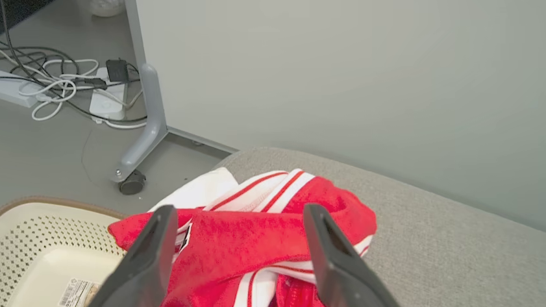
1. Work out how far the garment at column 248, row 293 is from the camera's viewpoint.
About 184mm
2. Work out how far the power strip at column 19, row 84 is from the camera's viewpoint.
About 938mm
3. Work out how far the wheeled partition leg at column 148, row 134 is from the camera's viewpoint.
About 747mm
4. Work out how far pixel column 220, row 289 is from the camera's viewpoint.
About 182mm
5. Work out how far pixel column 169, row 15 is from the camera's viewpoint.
About 581mm
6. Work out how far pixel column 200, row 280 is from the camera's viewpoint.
About 182mm
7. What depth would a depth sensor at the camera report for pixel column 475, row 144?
About 558mm
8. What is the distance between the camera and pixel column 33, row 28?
About 1222mm
